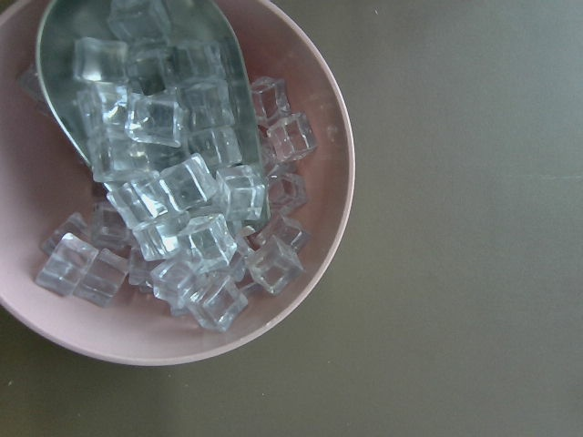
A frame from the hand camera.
Out of the spot at (277, 310) and the spot at (297, 391), the one further from the camera is the spot at (297, 391).
Measured from the camera, the metal scoop at (64, 26) is 19.7 centimetres away.
The depth of the spot at (149, 423) is 30.3 centimetres.
